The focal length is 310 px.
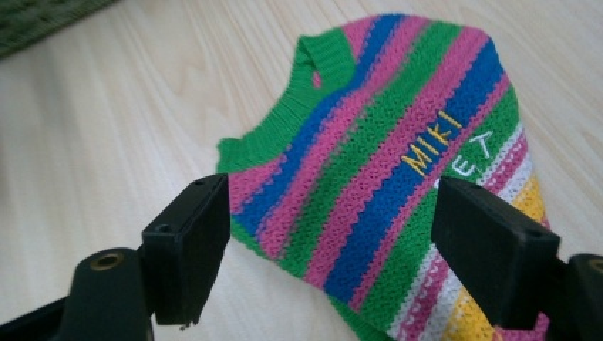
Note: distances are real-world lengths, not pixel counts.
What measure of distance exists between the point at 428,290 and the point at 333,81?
119mm

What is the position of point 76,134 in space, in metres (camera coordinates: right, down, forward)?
(-0.152, -0.025, 0.208)

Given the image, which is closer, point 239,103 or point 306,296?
point 306,296

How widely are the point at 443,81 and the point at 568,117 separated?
0.226 ft

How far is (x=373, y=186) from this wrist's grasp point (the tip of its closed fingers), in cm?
4.9

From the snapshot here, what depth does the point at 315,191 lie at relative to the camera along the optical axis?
15.1cm

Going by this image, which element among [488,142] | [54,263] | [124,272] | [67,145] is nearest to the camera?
[124,272]

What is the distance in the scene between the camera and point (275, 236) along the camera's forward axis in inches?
5.72

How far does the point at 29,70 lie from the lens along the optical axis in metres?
0.23

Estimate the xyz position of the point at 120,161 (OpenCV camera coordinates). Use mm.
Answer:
(-115, -7, 196)

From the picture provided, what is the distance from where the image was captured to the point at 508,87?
15.8 cm

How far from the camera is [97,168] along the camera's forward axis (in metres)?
0.20

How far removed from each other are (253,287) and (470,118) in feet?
0.47

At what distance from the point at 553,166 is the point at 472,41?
77 mm

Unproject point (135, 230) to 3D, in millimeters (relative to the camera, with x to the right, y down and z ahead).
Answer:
(-97, 35, 181)

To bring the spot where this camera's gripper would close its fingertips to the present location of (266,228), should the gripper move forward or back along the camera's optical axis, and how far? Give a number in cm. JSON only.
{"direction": "forward", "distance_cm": 3.3}

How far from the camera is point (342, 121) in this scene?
15.7 centimetres

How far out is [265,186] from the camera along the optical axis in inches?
5.98

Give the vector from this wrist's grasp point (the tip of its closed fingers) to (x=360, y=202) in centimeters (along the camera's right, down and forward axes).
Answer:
(2.1, 0.7, 4.0)

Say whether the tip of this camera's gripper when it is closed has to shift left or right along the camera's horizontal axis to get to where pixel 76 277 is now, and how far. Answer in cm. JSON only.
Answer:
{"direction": "left", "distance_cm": 5.2}

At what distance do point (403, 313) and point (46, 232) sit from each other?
0.698ft

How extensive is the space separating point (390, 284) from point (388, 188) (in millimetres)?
46

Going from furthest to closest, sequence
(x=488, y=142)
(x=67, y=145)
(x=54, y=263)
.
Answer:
1. (x=67, y=145)
2. (x=54, y=263)
3. (x=488, y=142)

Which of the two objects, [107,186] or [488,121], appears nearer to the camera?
[488,121]

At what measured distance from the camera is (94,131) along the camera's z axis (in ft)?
0.68

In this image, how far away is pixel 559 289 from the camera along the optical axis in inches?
2.52

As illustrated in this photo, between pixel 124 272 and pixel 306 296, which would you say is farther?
pixel 306 296
